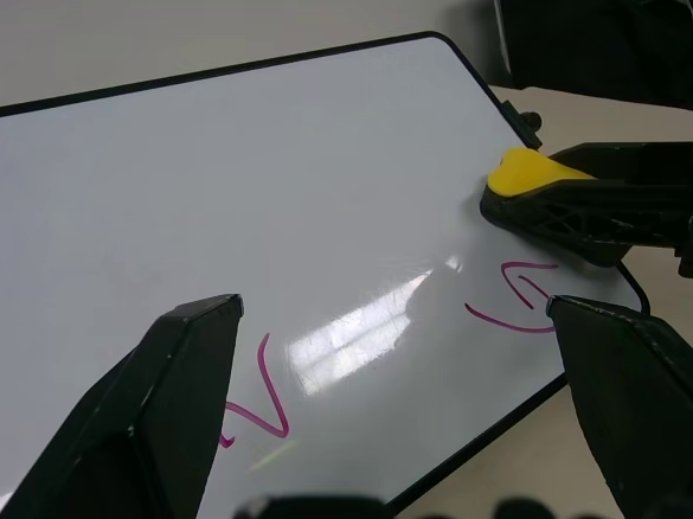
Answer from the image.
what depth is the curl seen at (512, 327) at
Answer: 22.6 cm
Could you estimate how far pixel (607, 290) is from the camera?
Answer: 25.5 cm
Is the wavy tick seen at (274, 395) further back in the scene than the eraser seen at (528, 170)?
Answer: no
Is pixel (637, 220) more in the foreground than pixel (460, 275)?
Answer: yes
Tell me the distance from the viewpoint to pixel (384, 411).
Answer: 18.8 cm
